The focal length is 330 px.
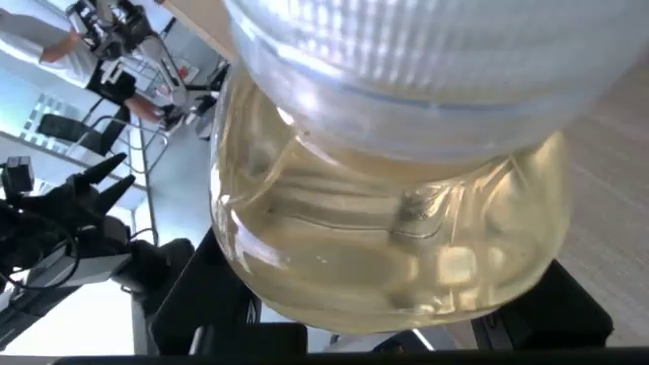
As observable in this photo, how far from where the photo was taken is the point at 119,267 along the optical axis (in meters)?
0.558

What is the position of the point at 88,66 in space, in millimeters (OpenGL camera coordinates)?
(-2232, 1082, -3125)

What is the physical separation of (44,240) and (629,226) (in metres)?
0.724

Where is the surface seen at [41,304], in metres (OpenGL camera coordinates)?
(-0.465, -0.205, -0.540)

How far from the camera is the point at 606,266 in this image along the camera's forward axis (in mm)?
283

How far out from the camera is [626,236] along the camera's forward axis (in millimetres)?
284

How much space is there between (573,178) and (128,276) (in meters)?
0.661

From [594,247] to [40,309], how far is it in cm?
76.8

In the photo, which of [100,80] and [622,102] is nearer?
[622,102]

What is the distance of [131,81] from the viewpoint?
345.0 cm

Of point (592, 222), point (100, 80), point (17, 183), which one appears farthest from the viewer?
point (100, 80)

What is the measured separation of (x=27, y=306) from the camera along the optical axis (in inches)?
20.98

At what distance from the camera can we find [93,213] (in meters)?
0.532

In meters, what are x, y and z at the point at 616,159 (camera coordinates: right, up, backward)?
(0.279, 0.020, -0.314)

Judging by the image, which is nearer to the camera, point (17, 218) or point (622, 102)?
point (622, 102)

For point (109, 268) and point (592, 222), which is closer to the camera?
point (592, 222)

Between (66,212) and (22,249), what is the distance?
8.1 cm

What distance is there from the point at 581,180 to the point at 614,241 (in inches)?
2.54

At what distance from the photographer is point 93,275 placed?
1.764ft

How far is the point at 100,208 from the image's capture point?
0.548 meters

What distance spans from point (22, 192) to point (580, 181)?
2.275ft

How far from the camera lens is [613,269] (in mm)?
280

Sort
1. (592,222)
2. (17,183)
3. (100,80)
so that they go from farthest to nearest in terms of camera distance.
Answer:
(100,80), (17,183), (592,222)
